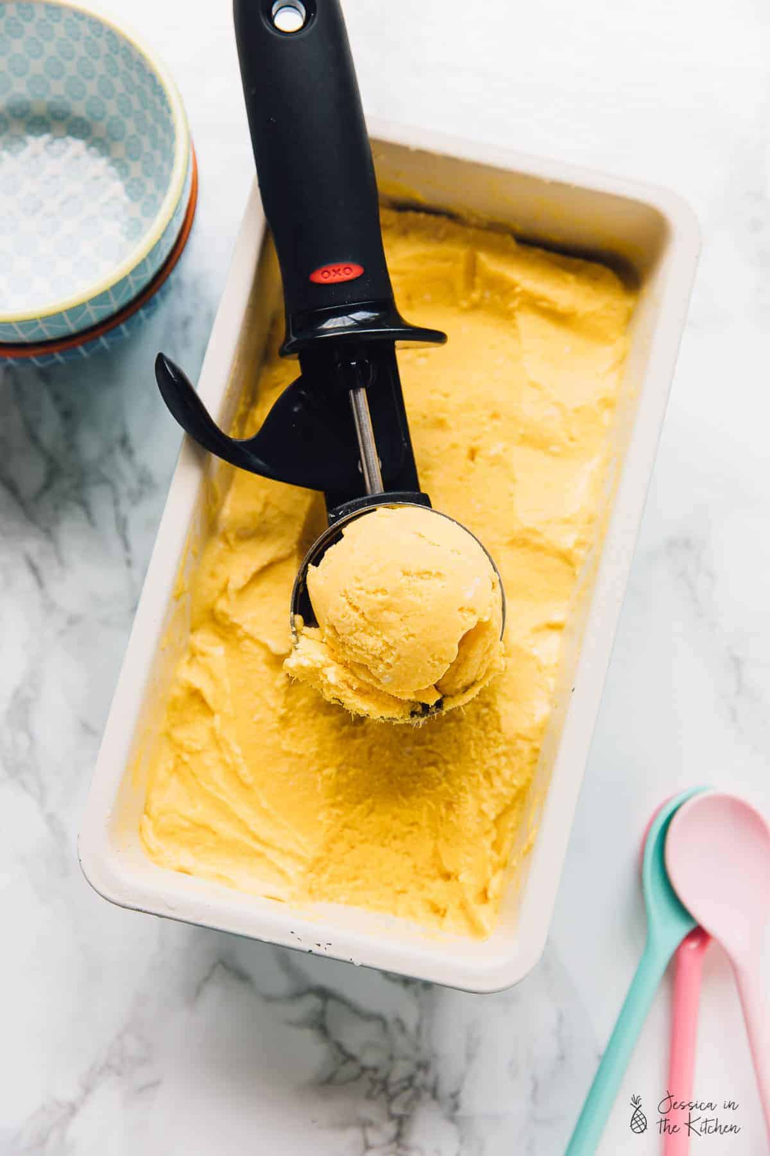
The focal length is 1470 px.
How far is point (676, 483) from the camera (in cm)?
50.4
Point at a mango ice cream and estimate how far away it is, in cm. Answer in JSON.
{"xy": [539, 535], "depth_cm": 45.6}
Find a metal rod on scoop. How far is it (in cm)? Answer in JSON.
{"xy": [366, 440], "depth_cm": 43.4}
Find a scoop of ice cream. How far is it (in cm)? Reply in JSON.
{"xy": [402, 615], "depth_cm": 41.9}
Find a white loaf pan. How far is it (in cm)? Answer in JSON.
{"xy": [592, 624], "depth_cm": 42.8}
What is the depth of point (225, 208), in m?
0.50
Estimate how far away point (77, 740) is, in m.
0.49
